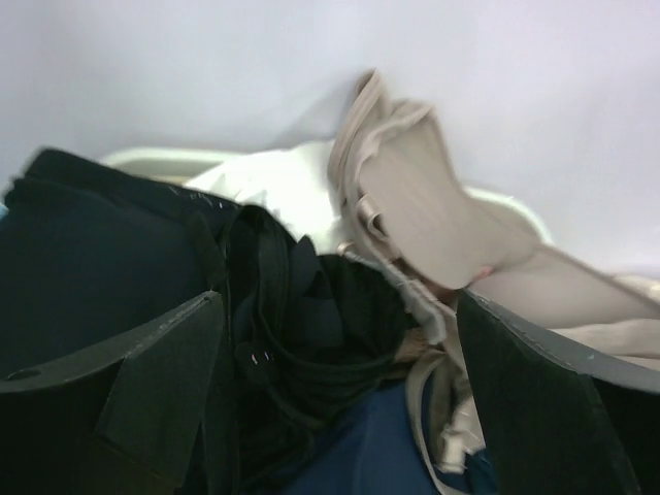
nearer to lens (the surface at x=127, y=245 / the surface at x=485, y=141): The surface at x=127, y=245.
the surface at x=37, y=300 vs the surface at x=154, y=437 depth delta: 10.1 cm.
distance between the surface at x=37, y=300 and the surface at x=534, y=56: 30.8 cm.
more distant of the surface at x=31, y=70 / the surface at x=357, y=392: The surface at x=31, y=70.
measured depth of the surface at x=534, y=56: 24.3 cm.
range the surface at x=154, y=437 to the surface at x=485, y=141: 29.6 cm.
